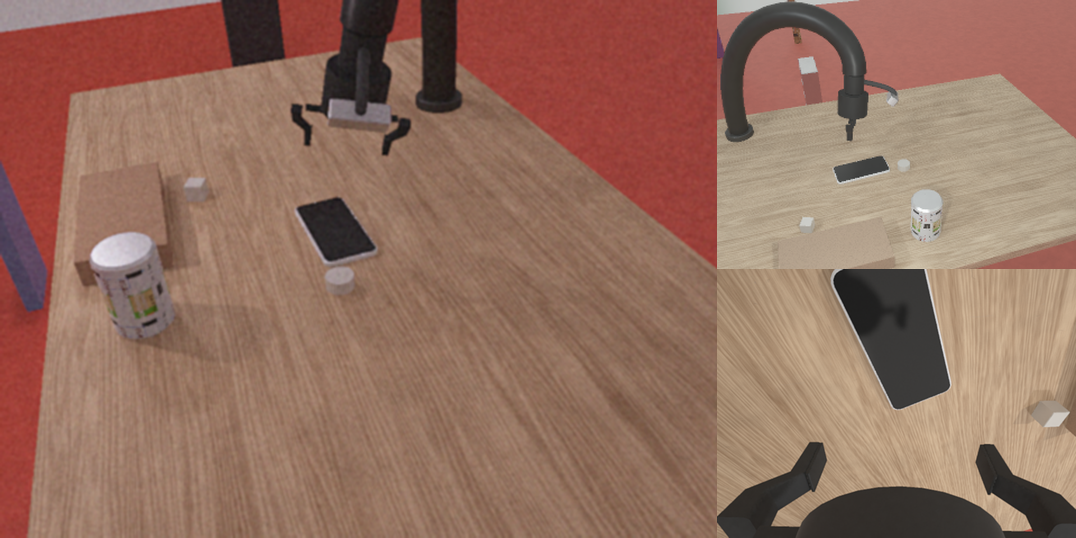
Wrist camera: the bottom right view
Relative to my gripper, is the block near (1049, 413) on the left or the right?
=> Right
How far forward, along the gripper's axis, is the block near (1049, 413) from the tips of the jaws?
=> 15 cm
